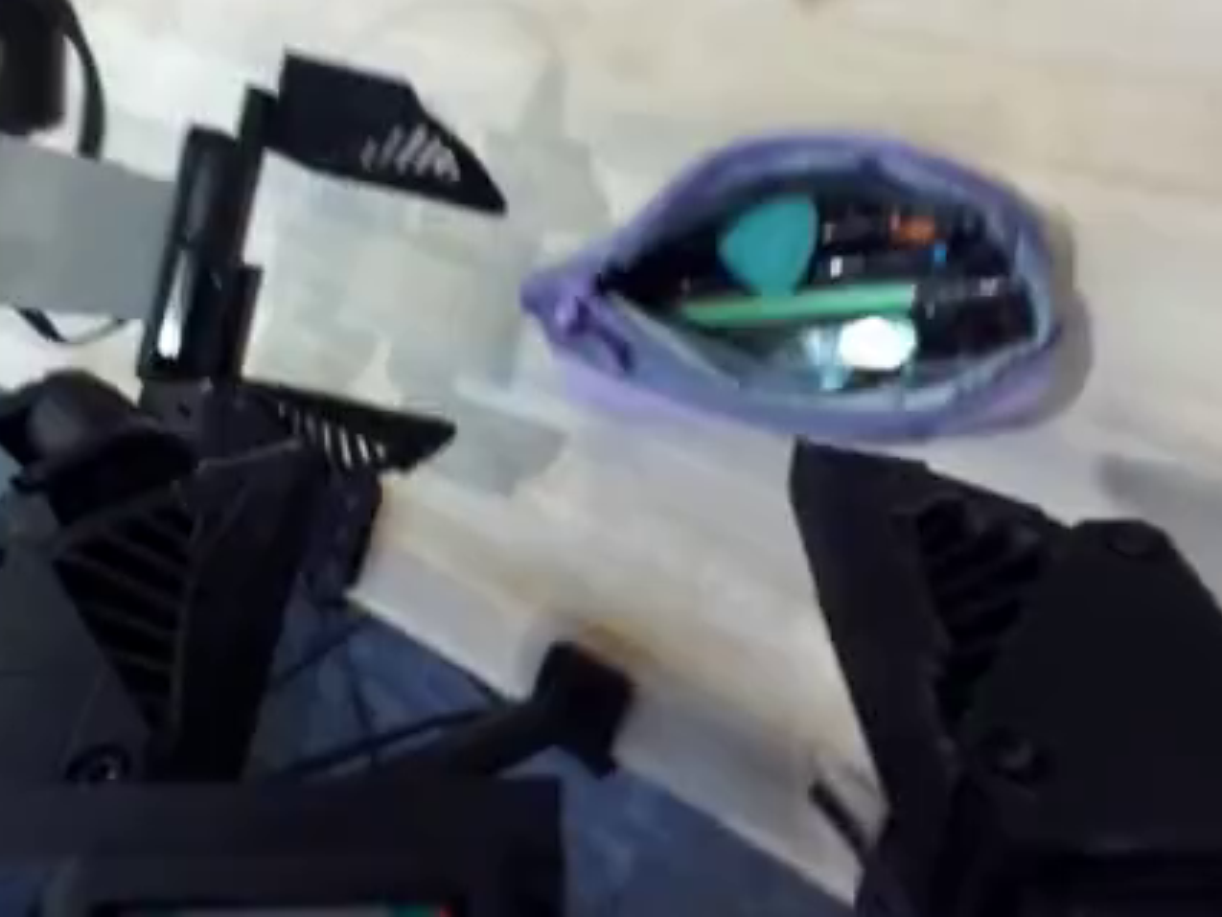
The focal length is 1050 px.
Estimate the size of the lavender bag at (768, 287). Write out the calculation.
Actual span ≈ 19.7 cm
Edge pixels: (524, 287), (1053, 287)
Apparent span = 1053 − 524 = 529 px
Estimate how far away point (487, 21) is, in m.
0.549
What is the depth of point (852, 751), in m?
0.443
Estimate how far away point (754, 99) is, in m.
0.472
